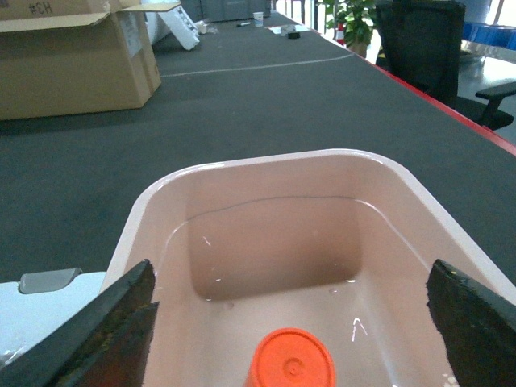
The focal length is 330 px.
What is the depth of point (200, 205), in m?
0.318
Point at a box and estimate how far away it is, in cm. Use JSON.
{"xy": [242, 242], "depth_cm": 34.2}
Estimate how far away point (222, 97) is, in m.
0.959
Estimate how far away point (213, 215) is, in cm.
32.5
